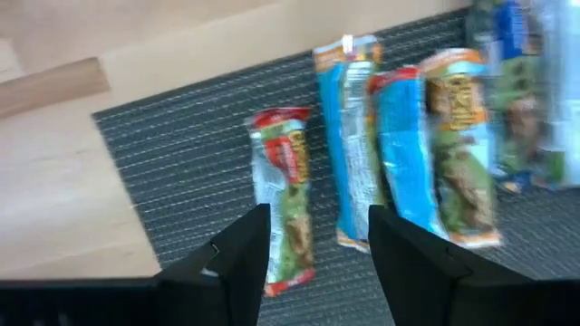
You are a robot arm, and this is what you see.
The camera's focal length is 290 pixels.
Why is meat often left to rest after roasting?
Resting helps the meat keep its juices when it is carved.
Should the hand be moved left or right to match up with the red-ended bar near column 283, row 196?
left
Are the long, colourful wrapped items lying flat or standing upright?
They are lying flat.
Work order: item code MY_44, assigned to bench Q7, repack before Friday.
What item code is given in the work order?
The item code is MY_44.
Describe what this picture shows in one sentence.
Several colourful wrapped bars lie on a dark woven mat on a pale wooden surface, with two black gripper fingers reaching in from the bottom.
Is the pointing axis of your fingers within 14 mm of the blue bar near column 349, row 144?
nope
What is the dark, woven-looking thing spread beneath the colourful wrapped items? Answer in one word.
Placemat
